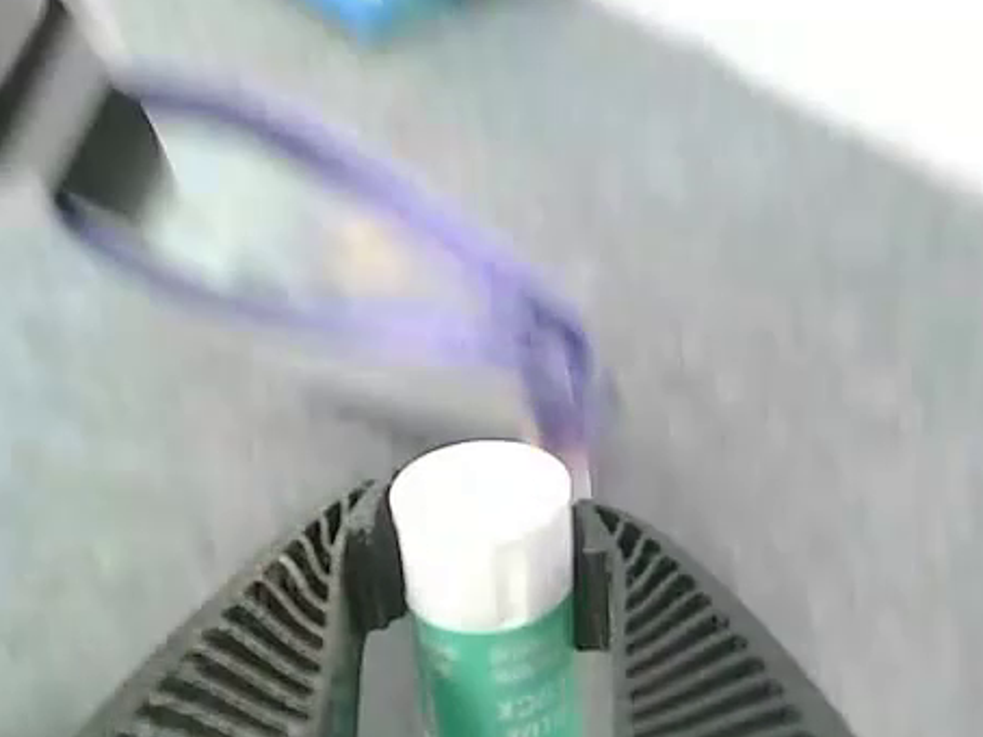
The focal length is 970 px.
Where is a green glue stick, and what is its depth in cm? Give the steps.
Position in the image: (499, 690)
Edges: (416, 650), (574, 644)
Apparent span = √((574 - 416)² + (650 - 644)²) = 158 px
True span ≈ 2.0 cm
Distance = focal length × true span / apparent span = 970 × 2.0 / 158 = 12.3 cm
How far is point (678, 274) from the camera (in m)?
0.45
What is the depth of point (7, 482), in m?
0.36
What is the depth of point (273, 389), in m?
0.40
